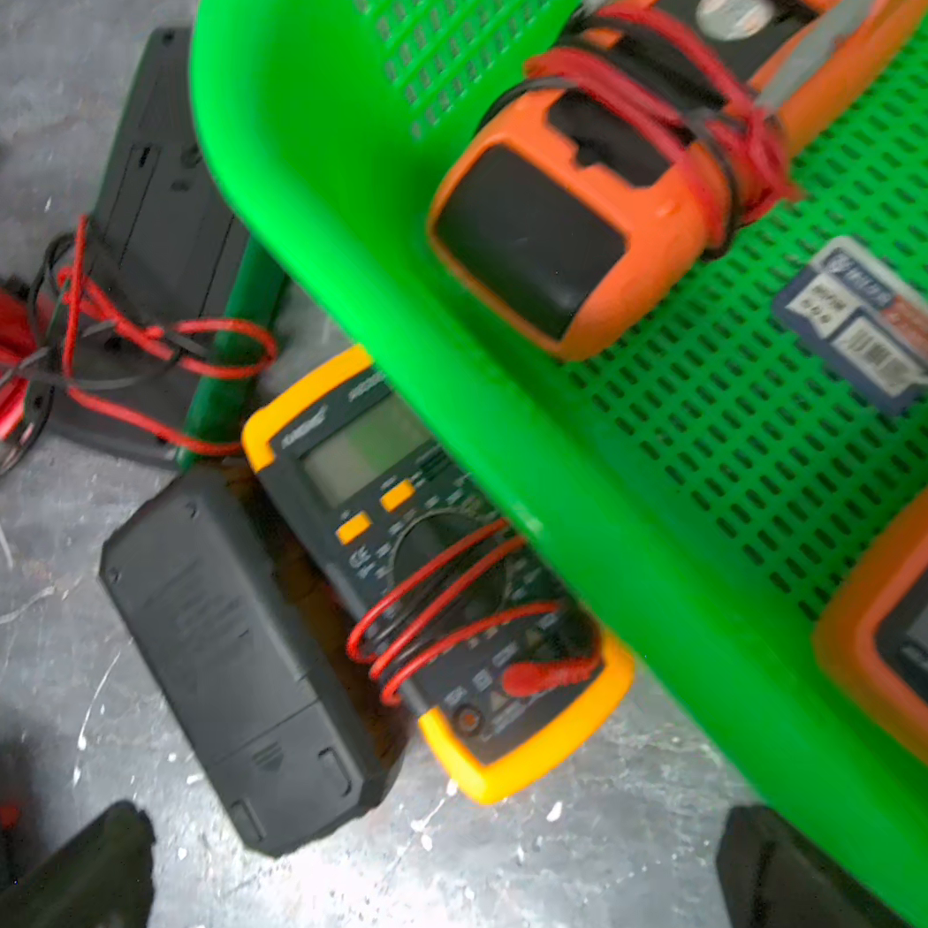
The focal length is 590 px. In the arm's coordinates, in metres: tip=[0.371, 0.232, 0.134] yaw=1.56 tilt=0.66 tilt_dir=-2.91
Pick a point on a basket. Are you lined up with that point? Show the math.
Basket: at (292, 142)
Spot straight below the gripper: (502, 730)
Offset right in the picture ≈ -0.052 m
Offset up in the picture ≈ 0.148 m
Picture right, in the arm's axes = (cos(yaw), sin(yaw)) = (cos(1.56), sin(1.56)) = (0.011, 1.000)
Picture up, in the arm's axes = (-sin(yaw), cos(yaw)) = (-1.000, 0.011)
Move = offset right × picture right + offset up × picture up = -0.052 × (0.011, 1.000) + 0.148 × (-1.000, 0.011) = (-0.149, -0.050) m
Goal = tip + move = (0.371, 0.232) + (-0.149, -0.050) = (0.222, 0.182) m
Length of the move = √((-0.149)² + (-0.050)²) = 0.157 m
Lined up (within 0.02 m)? 0.157 ≥ 0.02, so no
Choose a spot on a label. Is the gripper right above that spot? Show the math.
Label: at (869, 321)
Spot straight below the gripper: (502, 730)
Offset right in the picture ≈ 0.123 m
Offset up in the picture ≈ 0.123 m
Picture right, in the arm's axes = (cos(yaw), sin(yaw)) = (cos(1.56), sin(1.56)) = (0.011, 1.000)
Picture up, in the arm's axes = (-sin(yaw), cos(yaw)) = (-1.000, 0.011)
Move = offset right × picture right + offset up × picture up = 0.123 × (0.011, 1.000) + 0.123 × (-1.000, 0.011) = (-0.122, 0.124) m
Goal = tip + move = (0.371, 0.232) + (-0.122, 0.124) = (0.249, 0.356) m
Length of the move = √((-0.122)² + 0.124²) = 0.174 m
Lined up (within 0.02 m)? 0.174 ≥ 0.02, so no
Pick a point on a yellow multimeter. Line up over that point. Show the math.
Yellow multimeter: at (366, 472)
Spot straight below the gripper: (502, 730)
Offset right in the picture ≈ -0.046 m
Offset up in the picture ≈ 0.074 m
Picture right, in the arm's axes = (cos(yaw), sin(yaw)) = (cos(1.56), sin(1.56)) = (0.011, 1.000)
Picture up, in the arm's axes = (-sin(yaw), cos(yaw)) = (-1.000, 0.011)
Move = offset right × picture right + offset up × picture up = -0.046 × (0.011, 1.000) + 0.074 × (-1.000, 0.011) = (-0.075, -0.045) m
Goal = tip + move = (0.371, 0.232) + (-0.075, -0.045) = (0.296, 0.187) m
Length of the move = √((-0.075)² + (-0.045)²) = 0.087 m
Lined up before moving (within 0.02 m)? 0.087 ≥ 0.02, so no
